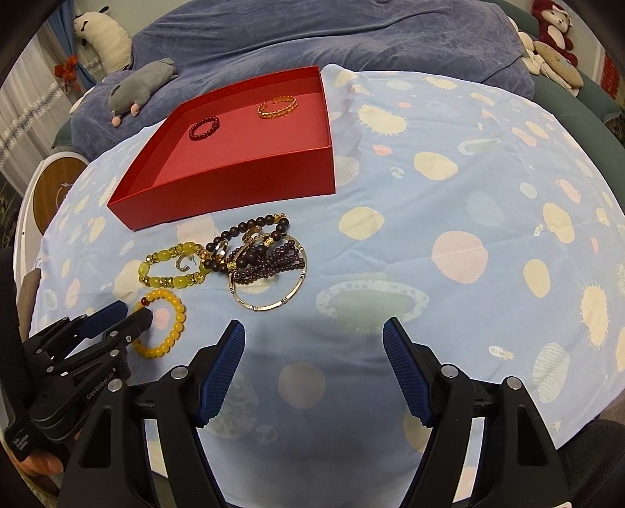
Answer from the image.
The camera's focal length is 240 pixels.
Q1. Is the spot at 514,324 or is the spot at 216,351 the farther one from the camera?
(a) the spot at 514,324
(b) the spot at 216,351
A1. (a)

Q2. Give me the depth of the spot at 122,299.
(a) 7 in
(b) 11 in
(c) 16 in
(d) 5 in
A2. (a)

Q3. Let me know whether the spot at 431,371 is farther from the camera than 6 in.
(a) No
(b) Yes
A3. (a)

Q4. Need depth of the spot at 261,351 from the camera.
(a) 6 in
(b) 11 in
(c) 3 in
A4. (a)

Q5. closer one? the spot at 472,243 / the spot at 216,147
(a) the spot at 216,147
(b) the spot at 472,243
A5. (b)

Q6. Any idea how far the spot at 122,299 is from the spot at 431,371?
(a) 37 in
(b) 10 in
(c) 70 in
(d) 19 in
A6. (b)

